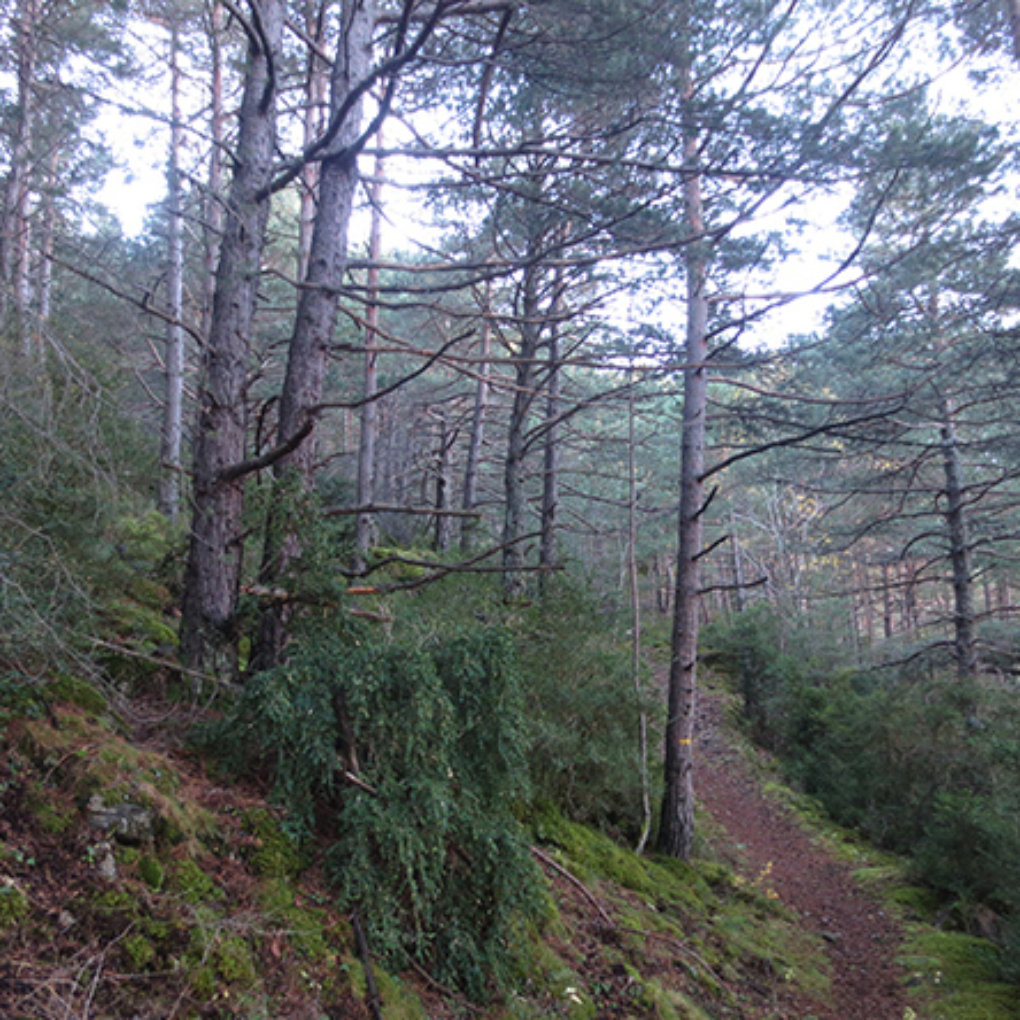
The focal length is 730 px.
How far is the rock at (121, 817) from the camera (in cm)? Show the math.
Endpoints: (87, 814), (155, 830)
True span ≈ 30.4 cm
Span in the image = √((155 - 87)² + (830 - 814)²) = 70 px
Depth = focal length × true span / span in the image = 730 × 30.4 / 70 = 317.0 cm
